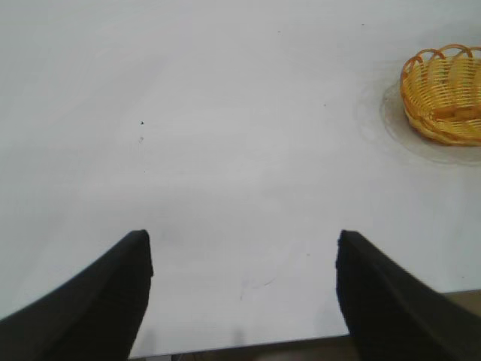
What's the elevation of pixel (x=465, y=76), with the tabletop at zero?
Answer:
23mm.
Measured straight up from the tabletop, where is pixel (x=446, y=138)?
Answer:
22mm.
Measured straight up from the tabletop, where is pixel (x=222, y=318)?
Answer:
0mm.
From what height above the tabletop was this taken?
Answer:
323mm.
